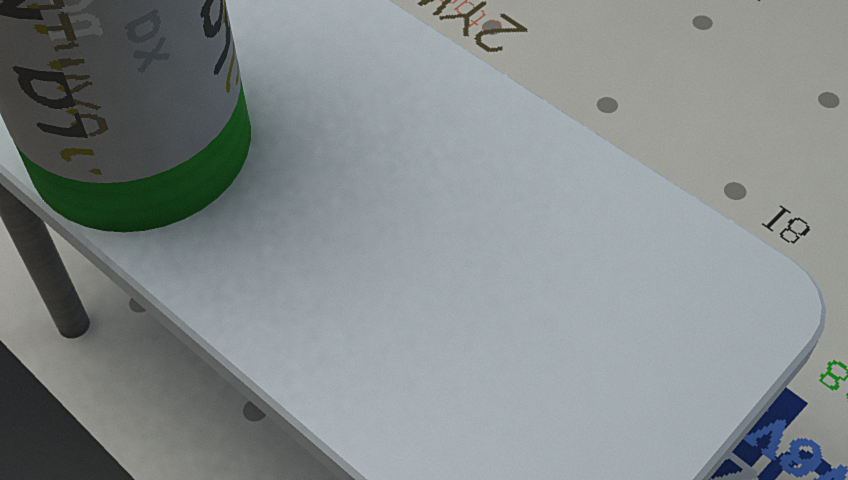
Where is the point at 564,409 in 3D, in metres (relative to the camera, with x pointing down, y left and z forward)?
(0.028, -0.023, 0.207)

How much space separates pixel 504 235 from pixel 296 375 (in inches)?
1.81

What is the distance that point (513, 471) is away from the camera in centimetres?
20.1

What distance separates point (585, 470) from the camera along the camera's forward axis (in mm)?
201

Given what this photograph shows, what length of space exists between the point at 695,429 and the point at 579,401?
19 millimetres

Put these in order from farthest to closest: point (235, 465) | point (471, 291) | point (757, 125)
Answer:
point (757, 125), point (235, 465), point (471, 291)

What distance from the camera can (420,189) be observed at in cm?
23.3

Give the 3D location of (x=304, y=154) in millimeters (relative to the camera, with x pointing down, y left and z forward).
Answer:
(-16, 23, 239)

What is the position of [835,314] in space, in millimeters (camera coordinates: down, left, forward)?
(20, -108, 329)

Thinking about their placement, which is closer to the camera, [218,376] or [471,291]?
[471,291]

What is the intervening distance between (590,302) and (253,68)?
0.09 m

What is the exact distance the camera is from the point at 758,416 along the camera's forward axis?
210 millimetres

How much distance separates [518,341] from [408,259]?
0.084 feet

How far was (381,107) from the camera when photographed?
0.804 feet

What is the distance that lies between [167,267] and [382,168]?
0.145ft

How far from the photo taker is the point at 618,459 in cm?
20.2

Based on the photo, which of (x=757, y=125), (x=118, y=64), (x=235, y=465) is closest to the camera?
(x=118, y=64)

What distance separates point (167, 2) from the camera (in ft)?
0.63

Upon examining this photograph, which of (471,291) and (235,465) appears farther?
(235,465)

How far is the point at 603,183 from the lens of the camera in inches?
9.19

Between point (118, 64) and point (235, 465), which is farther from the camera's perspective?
point (235, 465)

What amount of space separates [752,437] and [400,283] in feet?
0.42

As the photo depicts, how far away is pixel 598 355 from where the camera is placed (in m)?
0.21
